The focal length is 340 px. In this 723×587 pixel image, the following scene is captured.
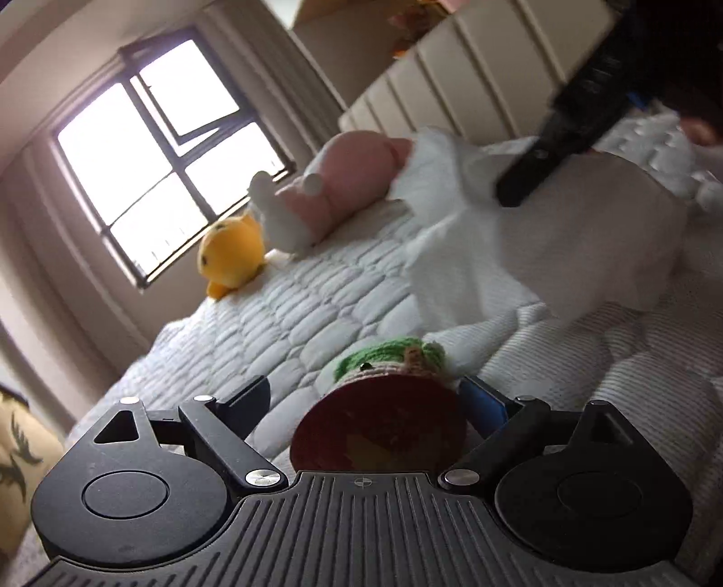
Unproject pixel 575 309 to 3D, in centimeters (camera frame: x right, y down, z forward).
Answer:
(11.3, 0.7, 15.4)

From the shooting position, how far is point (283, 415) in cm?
25.9

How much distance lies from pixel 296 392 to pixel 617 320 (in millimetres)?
246

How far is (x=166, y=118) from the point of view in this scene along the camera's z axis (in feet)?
5.28

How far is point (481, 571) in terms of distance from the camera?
0.04 m

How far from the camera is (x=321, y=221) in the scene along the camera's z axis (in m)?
0.78

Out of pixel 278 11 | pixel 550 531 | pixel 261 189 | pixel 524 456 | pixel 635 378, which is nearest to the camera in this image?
pixel 550 531

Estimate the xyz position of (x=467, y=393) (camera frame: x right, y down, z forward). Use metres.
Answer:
(0.039, 0.037, 0.120)

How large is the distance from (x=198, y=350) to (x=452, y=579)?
713 mm

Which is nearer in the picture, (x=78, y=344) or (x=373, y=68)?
(x=373, y=68)

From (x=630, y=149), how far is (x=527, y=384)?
0.34 metres

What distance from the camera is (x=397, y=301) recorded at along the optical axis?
0.31 meters

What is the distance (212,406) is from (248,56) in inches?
95.33

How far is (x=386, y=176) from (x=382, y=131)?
0.43 m

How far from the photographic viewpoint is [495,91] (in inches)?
24.08

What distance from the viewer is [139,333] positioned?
186.6 cm

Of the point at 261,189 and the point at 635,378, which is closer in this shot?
the point at 635,378

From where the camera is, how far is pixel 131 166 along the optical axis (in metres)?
1.79

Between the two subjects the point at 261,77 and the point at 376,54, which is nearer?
the point at 376,54

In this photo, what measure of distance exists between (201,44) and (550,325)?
2695 mm

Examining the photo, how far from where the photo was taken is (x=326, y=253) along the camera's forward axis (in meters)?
0.66

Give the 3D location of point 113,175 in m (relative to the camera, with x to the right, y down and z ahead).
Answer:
(-1.717, -0.836, 1.761)

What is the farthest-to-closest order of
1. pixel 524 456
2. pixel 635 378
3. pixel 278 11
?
1. pixel 278 11
2. pixel 635 378
3. pixel 524 456
